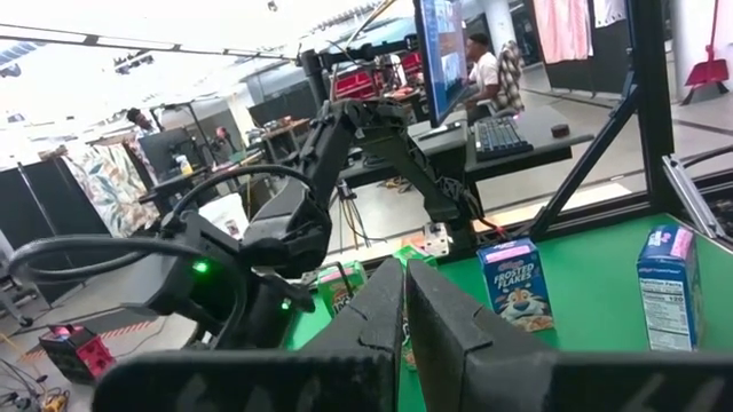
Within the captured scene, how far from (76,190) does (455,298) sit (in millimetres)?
6247

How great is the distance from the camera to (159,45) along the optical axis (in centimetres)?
384.8

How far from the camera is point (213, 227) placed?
0.301 m

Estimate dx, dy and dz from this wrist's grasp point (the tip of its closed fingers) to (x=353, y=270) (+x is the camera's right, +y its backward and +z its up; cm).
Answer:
(-3.6, -48.0, -7.8)

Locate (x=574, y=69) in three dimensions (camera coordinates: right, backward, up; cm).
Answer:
(287.6, -516.8, 197.5)

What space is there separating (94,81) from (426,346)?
20.154ft

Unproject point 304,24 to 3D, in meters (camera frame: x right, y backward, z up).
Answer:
(-0.858, -4.820, 2.419)

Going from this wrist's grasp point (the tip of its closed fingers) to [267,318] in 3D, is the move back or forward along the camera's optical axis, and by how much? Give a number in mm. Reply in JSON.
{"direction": "forward", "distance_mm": 192}

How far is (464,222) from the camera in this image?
73.2 cm

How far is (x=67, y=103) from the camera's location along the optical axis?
4718 millimetres

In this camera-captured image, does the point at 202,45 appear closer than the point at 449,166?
No

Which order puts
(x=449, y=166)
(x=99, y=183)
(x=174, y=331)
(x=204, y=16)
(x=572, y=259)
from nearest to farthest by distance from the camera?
(x=572, y=259)
(x=449, y=166)
(x=174, y=331)
(x=204, y=16)
(x=99, y=183)

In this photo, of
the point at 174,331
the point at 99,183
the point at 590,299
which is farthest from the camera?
the point at 99,183

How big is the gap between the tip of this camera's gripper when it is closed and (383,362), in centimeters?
7.4

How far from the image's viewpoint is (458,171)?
112.9 centimetres

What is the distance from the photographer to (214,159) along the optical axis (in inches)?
187.15

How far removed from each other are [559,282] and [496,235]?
19.0cm

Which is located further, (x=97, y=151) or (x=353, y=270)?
(x=97, y=151)

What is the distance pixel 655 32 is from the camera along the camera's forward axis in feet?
1.841

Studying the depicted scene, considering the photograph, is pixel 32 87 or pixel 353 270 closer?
pixel 353 270

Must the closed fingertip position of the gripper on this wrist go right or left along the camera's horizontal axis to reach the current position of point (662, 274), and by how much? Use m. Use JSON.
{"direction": "right", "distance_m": 0.286}

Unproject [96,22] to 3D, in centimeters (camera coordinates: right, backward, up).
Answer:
(-235.7, -316.5, 161.8)

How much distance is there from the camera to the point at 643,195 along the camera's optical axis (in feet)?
2.294

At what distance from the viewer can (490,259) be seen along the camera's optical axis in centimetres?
47.9

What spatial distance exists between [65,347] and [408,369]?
2860 mm

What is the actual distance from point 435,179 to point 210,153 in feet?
15.160

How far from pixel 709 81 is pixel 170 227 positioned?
479.0cm
